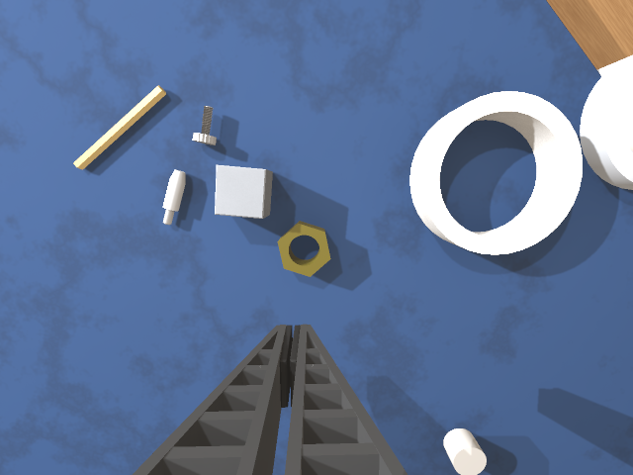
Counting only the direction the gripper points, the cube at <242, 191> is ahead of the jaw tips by 6.5 cm.
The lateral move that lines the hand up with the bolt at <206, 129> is 6.1 cm left.
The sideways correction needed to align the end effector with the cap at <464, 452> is 11.9 cm right.
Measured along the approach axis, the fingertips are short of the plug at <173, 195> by 8.6 cm.
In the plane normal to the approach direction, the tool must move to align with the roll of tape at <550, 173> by 16.2 cm right and 7.6 cm up.
